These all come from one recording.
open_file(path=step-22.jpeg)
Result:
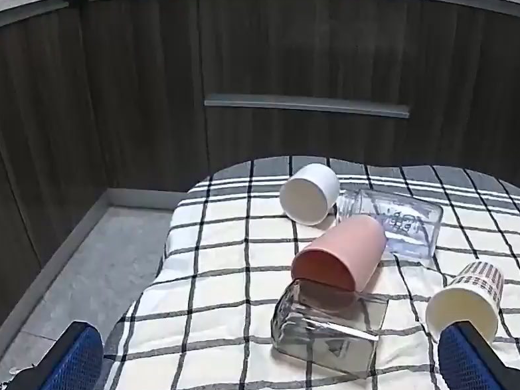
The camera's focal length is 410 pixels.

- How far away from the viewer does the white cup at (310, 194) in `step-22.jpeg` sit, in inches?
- around 20.4in
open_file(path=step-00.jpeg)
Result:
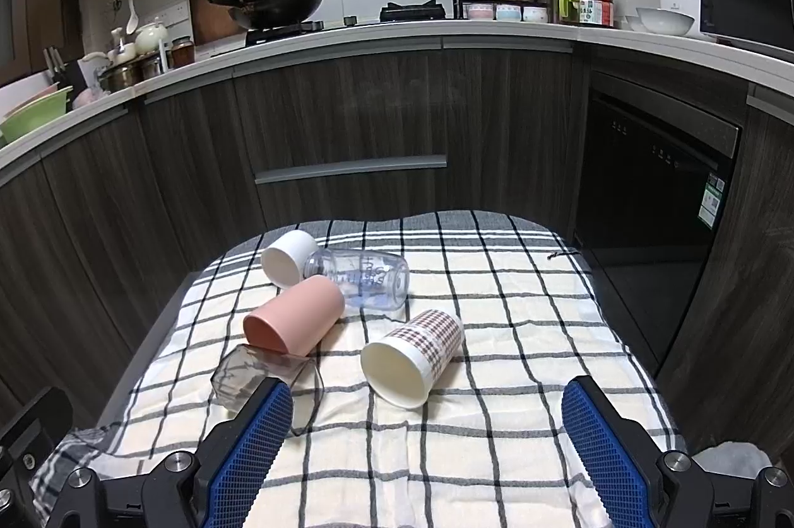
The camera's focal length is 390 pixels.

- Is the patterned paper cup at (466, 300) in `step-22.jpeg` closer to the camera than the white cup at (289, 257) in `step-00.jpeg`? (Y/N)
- Y
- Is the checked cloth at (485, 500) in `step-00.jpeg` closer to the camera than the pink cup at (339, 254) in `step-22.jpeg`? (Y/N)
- Y
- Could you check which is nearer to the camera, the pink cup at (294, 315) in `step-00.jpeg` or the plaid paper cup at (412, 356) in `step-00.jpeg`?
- the plaid paper cup
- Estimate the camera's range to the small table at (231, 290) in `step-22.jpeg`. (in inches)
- around 17.2in
